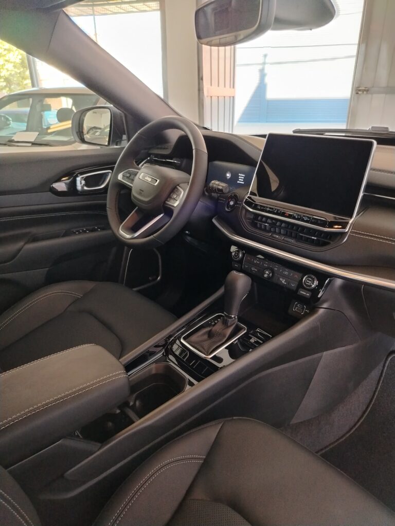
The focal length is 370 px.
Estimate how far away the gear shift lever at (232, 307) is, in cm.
75.2
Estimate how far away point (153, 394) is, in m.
0.632
